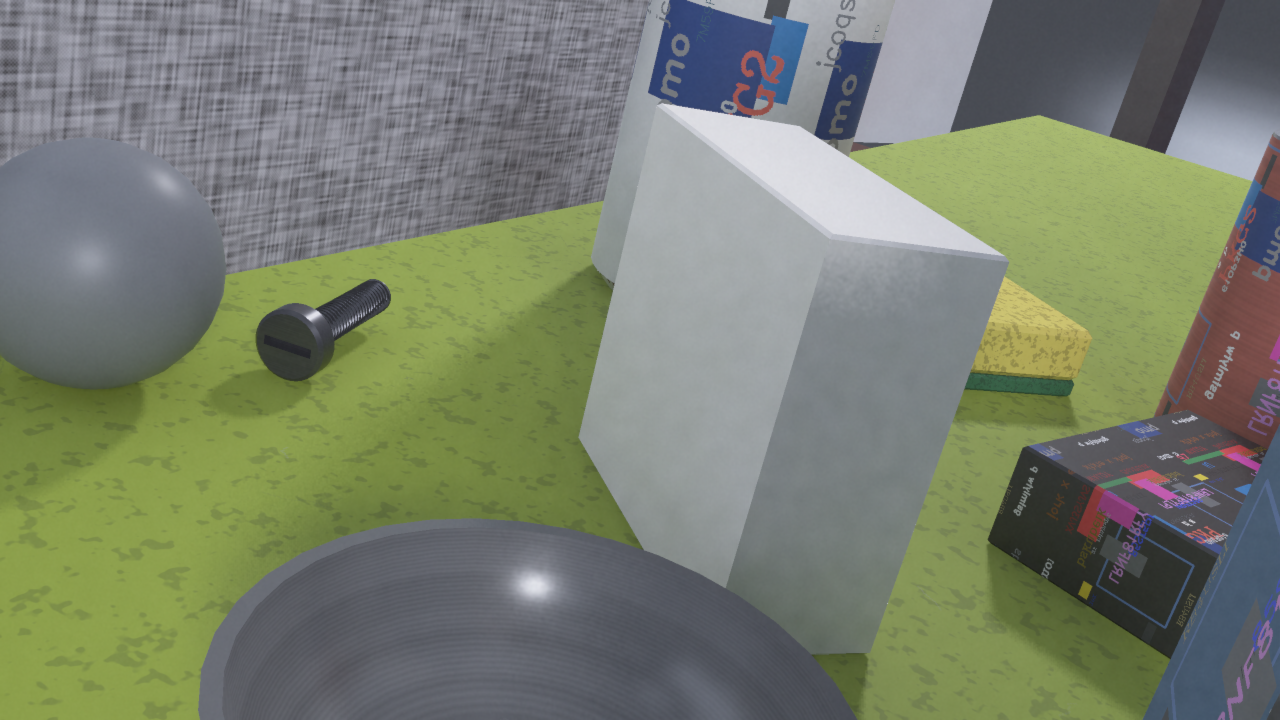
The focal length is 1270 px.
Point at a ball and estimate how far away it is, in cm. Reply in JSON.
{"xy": [103, 263], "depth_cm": 26.4}
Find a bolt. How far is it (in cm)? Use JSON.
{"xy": [312, 332], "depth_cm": 31.5}
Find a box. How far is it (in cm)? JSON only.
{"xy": [782, 368], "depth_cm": 23.1}
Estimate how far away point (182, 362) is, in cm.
31.8
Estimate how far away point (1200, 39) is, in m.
2.37
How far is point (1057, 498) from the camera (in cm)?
31.2
